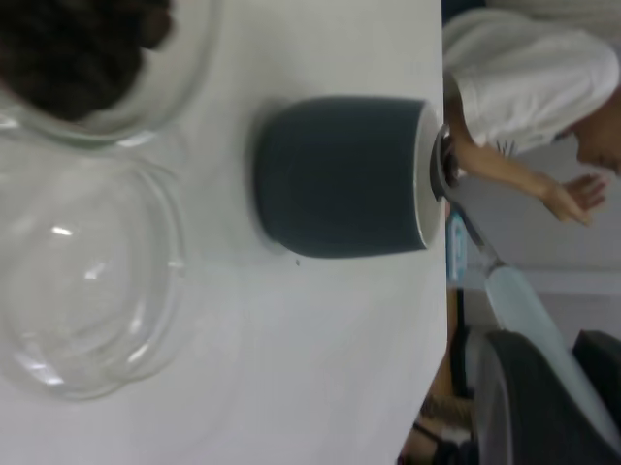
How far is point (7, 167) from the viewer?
0.190m

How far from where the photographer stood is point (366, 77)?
51.7cm

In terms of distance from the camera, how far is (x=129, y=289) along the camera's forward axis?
243 millimetres

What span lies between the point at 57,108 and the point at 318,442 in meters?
0.369

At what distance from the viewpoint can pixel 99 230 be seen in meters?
0.226

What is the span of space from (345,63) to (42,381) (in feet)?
1.136

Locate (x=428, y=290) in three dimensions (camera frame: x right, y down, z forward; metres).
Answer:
(0.148, 0.068, 0.790)

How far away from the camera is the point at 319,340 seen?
1.411 ft

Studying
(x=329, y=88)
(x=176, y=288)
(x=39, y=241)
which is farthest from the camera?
(x=329, y=88)

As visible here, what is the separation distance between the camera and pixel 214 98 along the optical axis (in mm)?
301

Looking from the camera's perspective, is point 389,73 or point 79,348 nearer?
point 79,348

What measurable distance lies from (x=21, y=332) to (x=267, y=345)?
0.176 m

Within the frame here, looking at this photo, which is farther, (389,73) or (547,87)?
(547,87)

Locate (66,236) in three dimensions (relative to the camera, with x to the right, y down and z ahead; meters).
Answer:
(-0.089, -0.001, 0.212)

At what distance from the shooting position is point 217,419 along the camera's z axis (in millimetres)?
308

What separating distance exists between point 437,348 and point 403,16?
1.489 feet

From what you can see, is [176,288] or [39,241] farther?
[176,288]

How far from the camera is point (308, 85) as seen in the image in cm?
40.4

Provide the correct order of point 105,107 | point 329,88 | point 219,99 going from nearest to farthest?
point 105,107
point 219,99
point 329,88

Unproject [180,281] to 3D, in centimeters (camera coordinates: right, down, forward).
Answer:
(-6.3, 2.0, 27.6)

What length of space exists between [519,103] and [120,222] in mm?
1011

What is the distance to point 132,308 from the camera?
0.245 metres

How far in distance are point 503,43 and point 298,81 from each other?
2.700 ft
